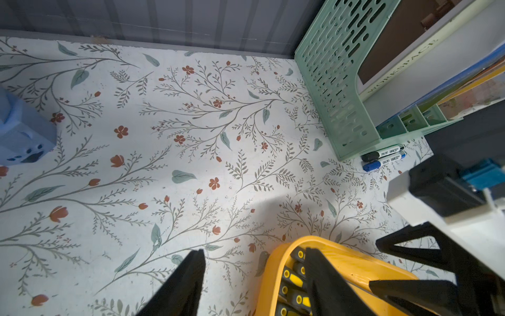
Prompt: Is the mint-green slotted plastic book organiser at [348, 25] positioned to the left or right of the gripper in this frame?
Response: right

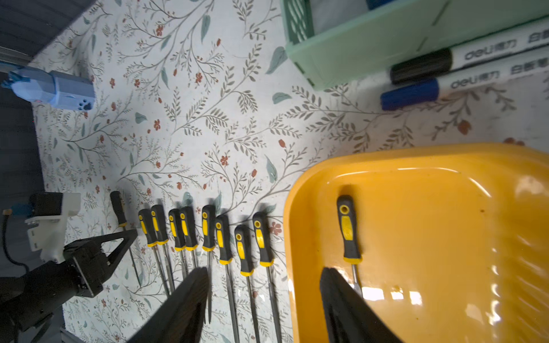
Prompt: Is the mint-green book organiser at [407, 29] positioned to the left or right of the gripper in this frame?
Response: right

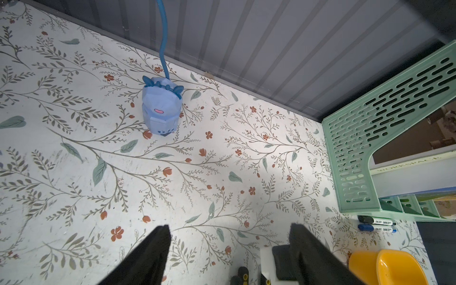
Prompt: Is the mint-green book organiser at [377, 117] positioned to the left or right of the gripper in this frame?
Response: right

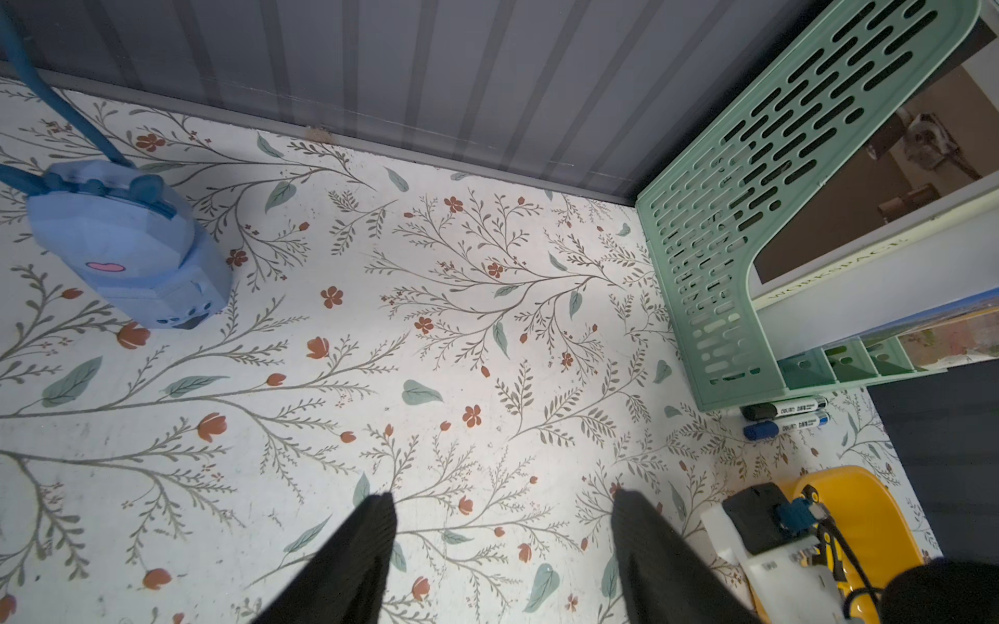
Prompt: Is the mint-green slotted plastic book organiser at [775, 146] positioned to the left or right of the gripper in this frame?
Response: right

